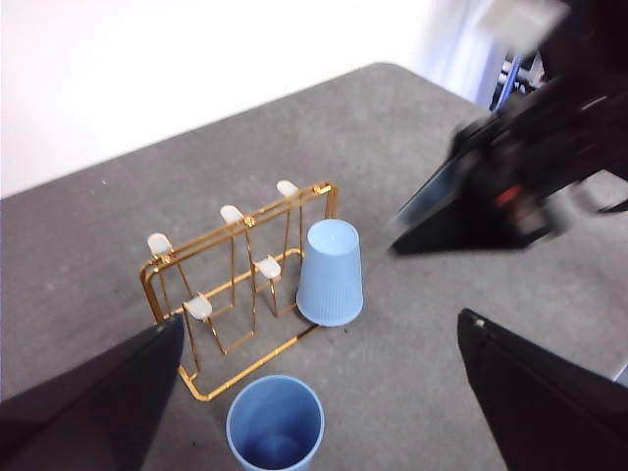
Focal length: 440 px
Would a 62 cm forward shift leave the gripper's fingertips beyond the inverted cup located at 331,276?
Yes
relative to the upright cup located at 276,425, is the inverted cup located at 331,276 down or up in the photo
Up
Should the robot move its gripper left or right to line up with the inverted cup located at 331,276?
Right
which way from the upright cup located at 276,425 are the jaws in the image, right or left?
Right
